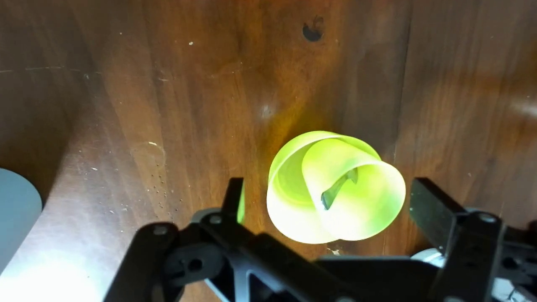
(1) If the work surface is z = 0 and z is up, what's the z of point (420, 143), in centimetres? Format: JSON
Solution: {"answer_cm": 0.0}
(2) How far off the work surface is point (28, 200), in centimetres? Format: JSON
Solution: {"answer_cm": 1.9}
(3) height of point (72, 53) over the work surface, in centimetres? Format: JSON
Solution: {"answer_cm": 0.0}
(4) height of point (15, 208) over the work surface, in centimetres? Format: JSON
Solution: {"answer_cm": 3.8}
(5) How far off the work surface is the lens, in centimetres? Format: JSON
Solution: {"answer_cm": 28.5}
